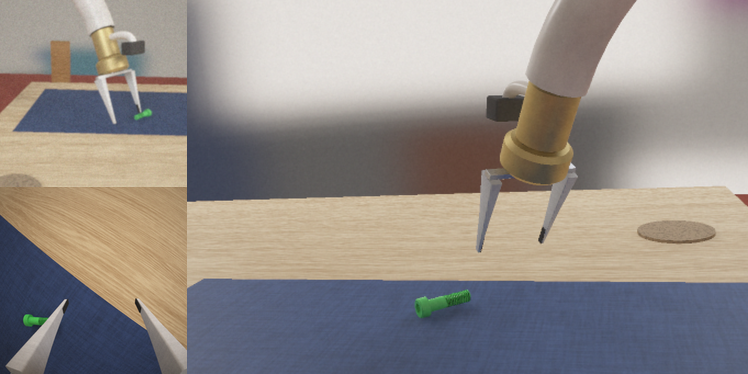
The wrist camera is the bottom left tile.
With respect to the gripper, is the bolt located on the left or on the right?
left
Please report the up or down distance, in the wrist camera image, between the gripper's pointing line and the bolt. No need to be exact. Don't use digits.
down four centimetres
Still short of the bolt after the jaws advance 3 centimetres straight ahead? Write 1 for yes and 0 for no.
0
